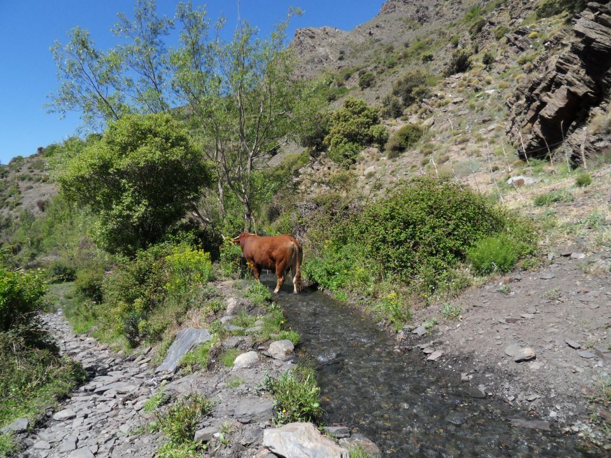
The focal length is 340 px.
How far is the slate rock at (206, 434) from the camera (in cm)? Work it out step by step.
Edge pixels: (194, 438), (219, 430)
Actual size ≈ 32.5 cm
Apparent size = √((219 − 194)² + (438 − 430)²) = 26 px
Distance = focal length × actual size / apparent size = 340 × 32.5 / 26 = 425.0 cm
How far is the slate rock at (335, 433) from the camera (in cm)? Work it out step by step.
Edge pixels: (324, 432), (350, 432)
Actual size ≈ 34.3 cm
Apparent size = 350 − 324 = 26 px
Distance = focal length × actual size / apparent size = 340 × 34.3 / 26 = 448.5 cm
